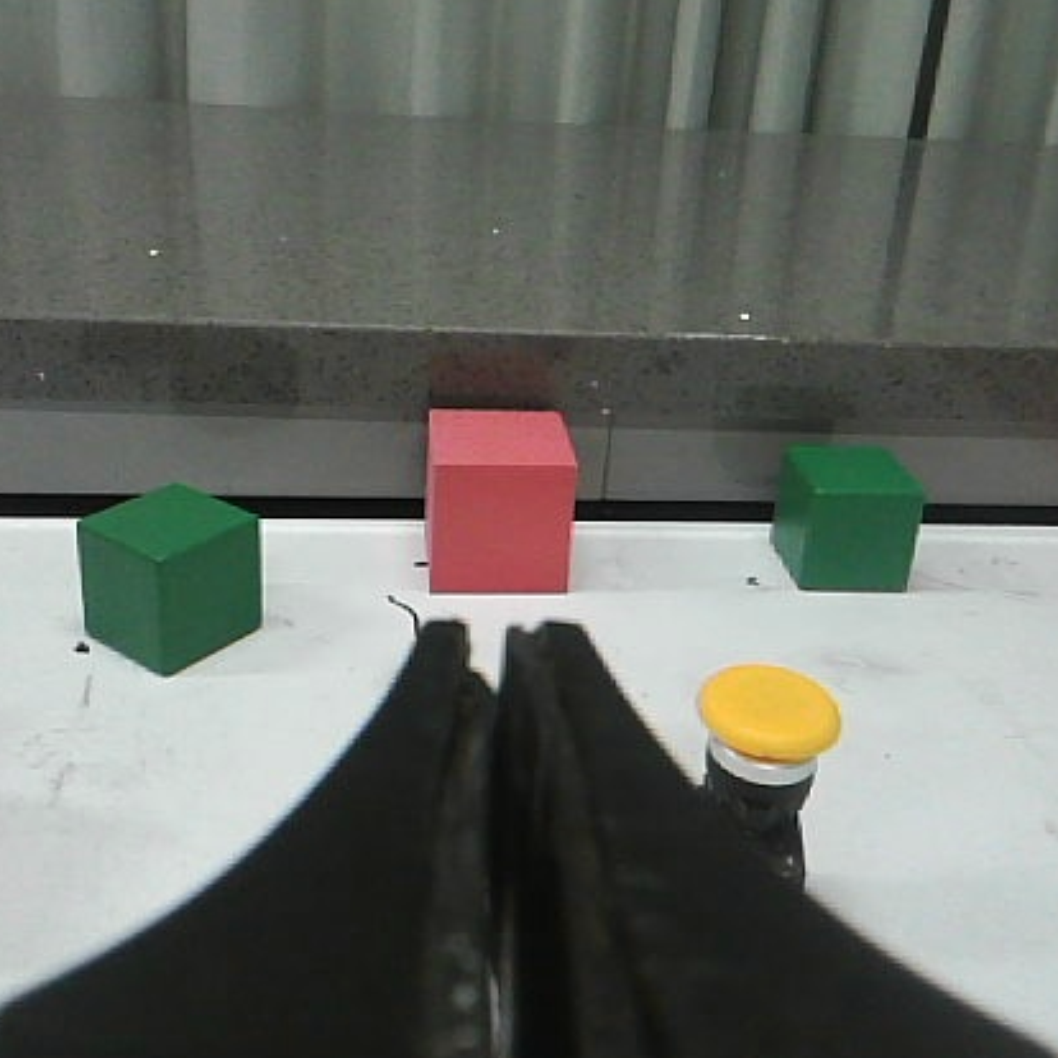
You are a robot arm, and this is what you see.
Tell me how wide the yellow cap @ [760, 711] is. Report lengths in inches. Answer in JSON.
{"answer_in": 1.4}
